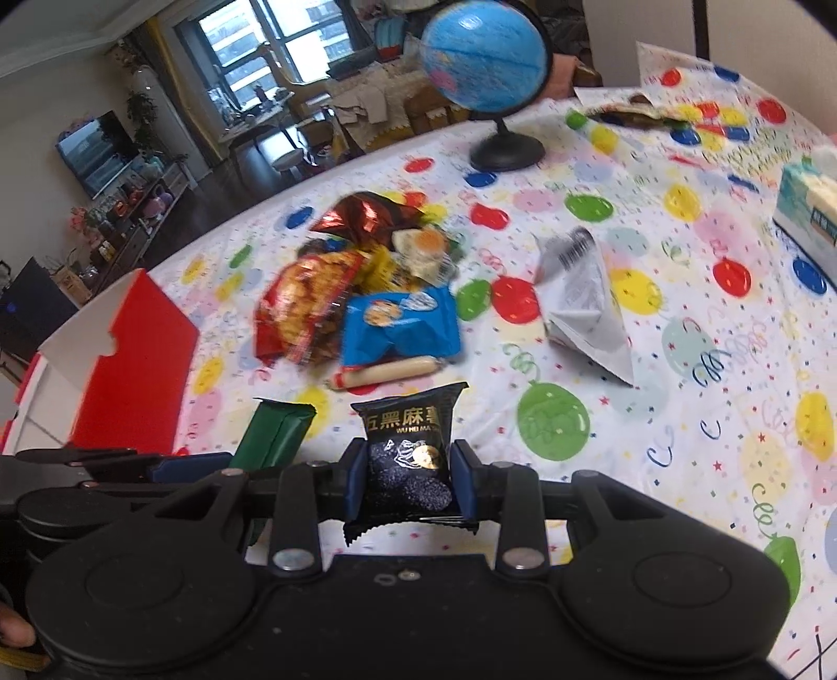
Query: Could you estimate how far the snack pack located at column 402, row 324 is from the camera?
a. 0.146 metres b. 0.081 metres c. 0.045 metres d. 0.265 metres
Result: d
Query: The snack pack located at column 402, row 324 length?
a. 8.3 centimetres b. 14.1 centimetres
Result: a
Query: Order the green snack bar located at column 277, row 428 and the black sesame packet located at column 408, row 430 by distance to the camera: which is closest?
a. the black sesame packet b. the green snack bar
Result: a
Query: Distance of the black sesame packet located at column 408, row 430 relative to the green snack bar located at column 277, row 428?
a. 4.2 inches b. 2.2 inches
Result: a
